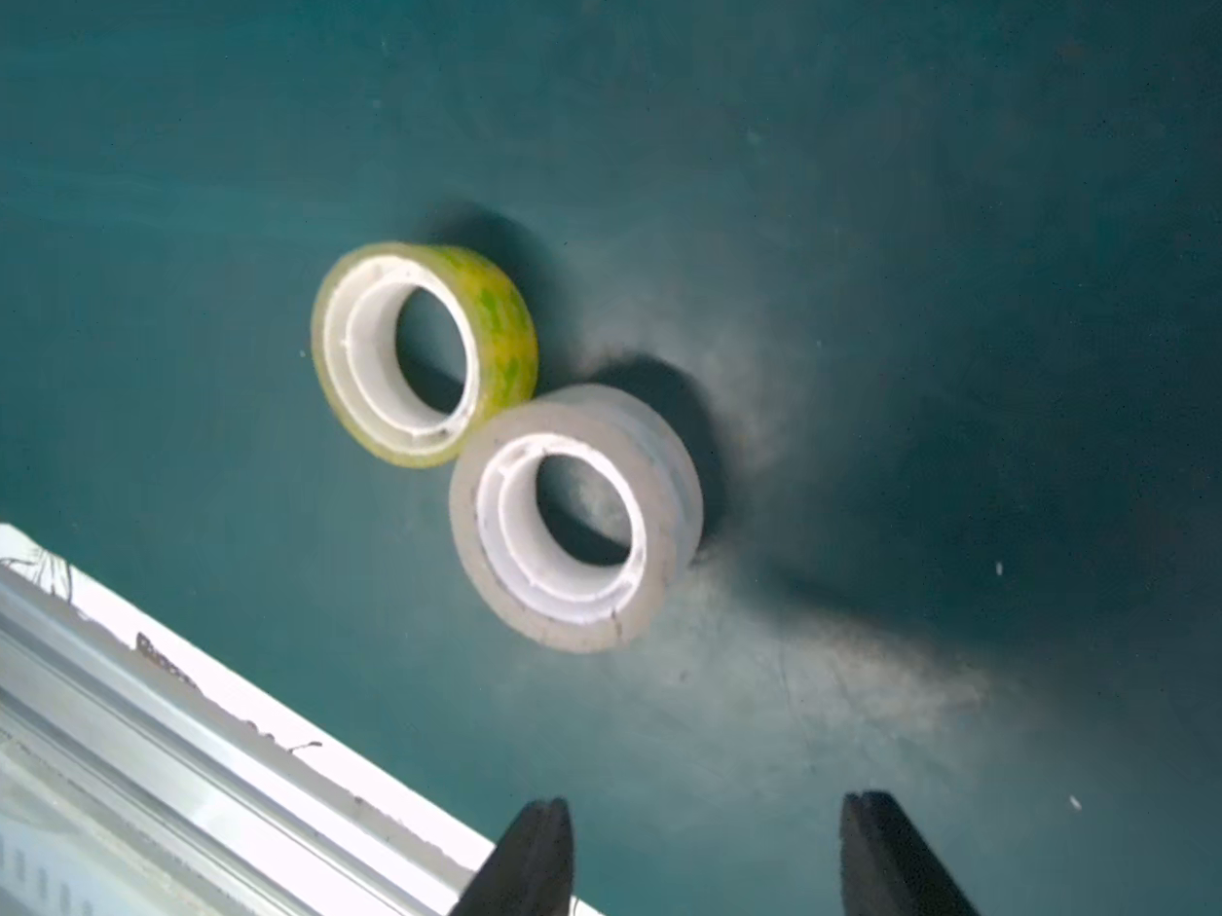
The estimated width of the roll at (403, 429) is 43 mm.
